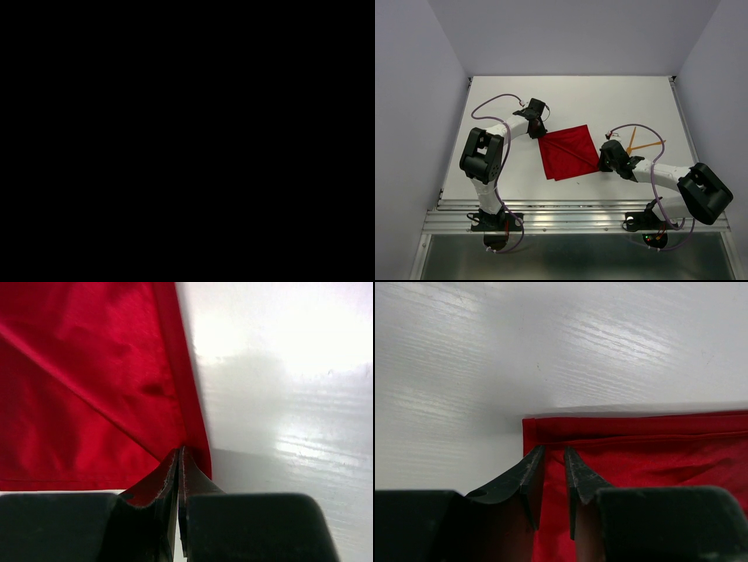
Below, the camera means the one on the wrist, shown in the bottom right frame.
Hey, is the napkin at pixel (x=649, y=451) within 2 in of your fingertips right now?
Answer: no
